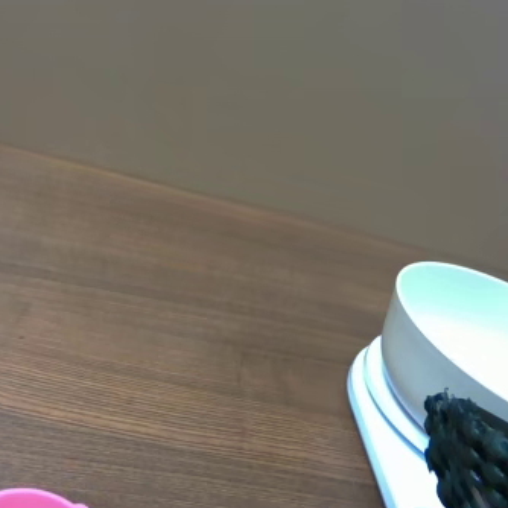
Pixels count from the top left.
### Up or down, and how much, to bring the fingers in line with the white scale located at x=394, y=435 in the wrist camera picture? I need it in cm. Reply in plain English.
It's 18 centimeters down.

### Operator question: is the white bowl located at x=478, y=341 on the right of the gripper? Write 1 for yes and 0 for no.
1

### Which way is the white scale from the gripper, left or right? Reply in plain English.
Confirmed: right.

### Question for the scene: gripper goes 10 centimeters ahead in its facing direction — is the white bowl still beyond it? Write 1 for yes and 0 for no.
1

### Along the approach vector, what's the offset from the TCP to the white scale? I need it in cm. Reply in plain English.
Roughly 16 centimeters ahead of the tips.

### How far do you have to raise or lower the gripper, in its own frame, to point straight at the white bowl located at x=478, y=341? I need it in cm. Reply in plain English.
Shift 17 centimeters down.

